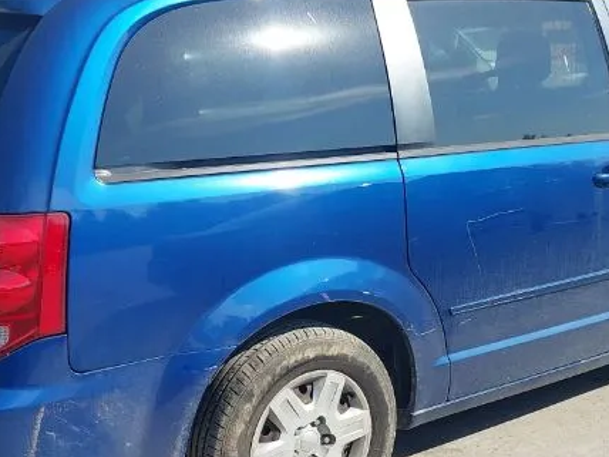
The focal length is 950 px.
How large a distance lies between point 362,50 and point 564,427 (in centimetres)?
195

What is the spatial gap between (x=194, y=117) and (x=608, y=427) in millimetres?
2366

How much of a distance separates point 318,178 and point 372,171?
22 cm

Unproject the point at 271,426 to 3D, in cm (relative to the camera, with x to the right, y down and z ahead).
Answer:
(-11, 65, 308)

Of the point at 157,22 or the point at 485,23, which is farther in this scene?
the point at 485,23

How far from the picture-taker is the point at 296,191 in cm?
299

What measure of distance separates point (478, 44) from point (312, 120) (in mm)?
882

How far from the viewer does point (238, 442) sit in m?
2.94

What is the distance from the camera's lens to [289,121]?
305 cm

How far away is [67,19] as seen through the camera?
2.78m

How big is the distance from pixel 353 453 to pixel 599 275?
1.33 metres

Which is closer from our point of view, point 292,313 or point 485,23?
point 292,313

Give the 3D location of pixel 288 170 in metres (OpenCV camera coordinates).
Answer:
(-0.05, -0.19, 3.01)

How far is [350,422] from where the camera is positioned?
322 cm

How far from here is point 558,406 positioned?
4337 millimetres

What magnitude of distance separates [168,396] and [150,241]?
48 cm

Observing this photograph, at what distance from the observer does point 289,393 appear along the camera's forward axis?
306cm

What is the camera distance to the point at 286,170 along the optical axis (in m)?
3.00

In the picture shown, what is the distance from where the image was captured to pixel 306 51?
3.11 meters

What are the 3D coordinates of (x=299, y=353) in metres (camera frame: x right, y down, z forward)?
(-0.02, 0.40, 3.01)
